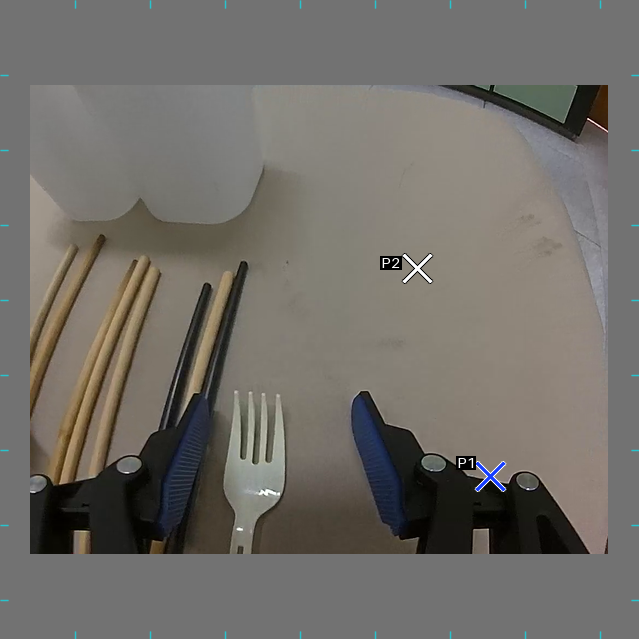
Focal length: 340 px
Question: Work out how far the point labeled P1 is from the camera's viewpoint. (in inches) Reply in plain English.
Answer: I'd say 4.4 inches.

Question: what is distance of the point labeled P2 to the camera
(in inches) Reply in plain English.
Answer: That's 6.0 inches.

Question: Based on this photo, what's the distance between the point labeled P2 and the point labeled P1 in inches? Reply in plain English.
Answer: Roughly 3.9 inches.

